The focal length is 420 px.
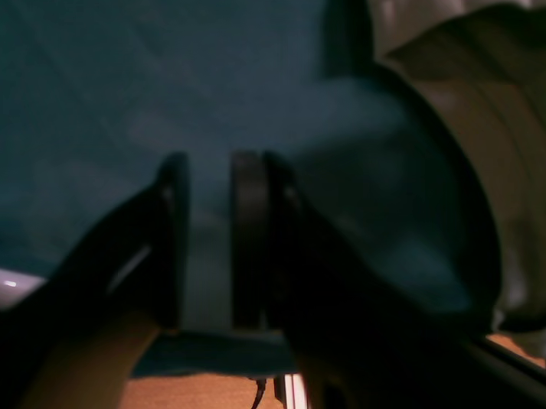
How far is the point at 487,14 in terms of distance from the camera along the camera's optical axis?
0.606ft

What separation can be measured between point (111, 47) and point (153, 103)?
0.093 ft

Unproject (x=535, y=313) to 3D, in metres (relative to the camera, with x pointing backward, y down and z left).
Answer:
(-0.202, 0.050, -0.118)

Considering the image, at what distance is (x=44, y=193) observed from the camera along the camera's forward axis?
167mm

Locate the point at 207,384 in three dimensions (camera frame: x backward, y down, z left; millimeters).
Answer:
(-938, 418, 154)

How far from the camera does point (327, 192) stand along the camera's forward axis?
0.188 metres

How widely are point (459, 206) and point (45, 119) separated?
18.6 cm

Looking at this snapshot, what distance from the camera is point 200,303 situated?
7.10 inches

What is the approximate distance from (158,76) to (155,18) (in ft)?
0.078

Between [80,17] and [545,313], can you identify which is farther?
[545,313]

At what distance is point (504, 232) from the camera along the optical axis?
0.649ft

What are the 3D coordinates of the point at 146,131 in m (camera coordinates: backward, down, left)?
(-0.173, -0.031, 0.054)

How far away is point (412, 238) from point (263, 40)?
0.109 meters

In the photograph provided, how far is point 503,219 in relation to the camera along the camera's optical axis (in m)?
0.197

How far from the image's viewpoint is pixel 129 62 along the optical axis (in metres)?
0.170

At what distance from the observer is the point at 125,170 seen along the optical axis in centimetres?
17.2

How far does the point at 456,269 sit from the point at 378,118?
0.078 meters

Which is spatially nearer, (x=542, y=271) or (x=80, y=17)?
(x=80, y=17)

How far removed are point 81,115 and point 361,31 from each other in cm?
12.5

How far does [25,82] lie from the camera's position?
0.535 ft
